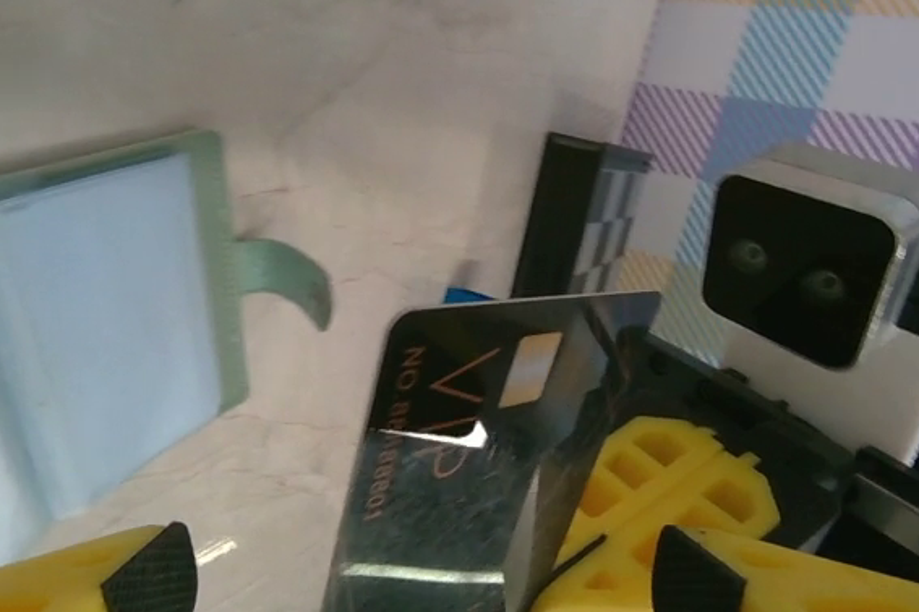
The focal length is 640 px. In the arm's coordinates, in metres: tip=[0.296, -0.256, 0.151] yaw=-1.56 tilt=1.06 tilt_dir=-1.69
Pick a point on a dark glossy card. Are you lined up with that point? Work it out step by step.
Dark glossy card: at (469, 496)
Spot straight below the gripper: (408, 552)
Gap right in the image ≈ 0.009 m
Gap up in the image ≈ 0.006 m
Image right, in the arm's axes = (cos(yaw), sin(yaw)) = (cos(-1.56), sin(-1.56)) = (0.011, -1.000)
Image up, in the arm's axes = (-sin(yaw), cos(yaw)) = (1.000, 0.011)
Move = gap right × image right + gap up × image up = 0.009 × (0.011, -1.000) + 0.006 × (1.000, 0.011) = (0.006, -0.009) m
Target = tip + move = (0.296, -0.256) + (0.006, -0.009) = (0.302, -0.265) m
Length of the move = √(0.006² + (-0.009)²) = 0.011 m
Lined up (within 0.02 m)? 0.011 < 0.02, so yes
